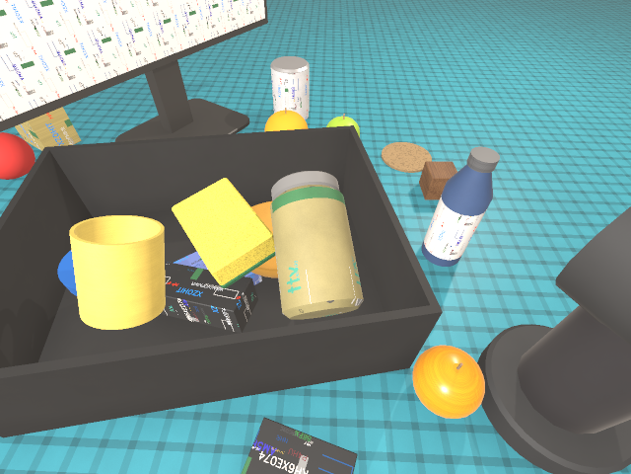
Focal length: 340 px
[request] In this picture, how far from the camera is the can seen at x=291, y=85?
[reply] Its depth is about 64.5 cm.
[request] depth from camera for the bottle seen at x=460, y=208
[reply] Around 39.1 cm.
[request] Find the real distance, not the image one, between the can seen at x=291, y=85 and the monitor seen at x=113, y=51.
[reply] That's roughly 29.0 cm.
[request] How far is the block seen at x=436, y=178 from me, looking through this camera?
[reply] Estimated at 52.5 cm.
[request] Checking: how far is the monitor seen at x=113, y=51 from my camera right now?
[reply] Somewhere near 49.8 cm.
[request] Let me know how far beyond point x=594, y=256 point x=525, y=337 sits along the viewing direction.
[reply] 14.8 cm more distance.
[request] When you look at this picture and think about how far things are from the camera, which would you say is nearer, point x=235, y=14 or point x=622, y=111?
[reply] That's point x=235, y=14.
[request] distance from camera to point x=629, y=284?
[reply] I'd estimate 19.9 cm.
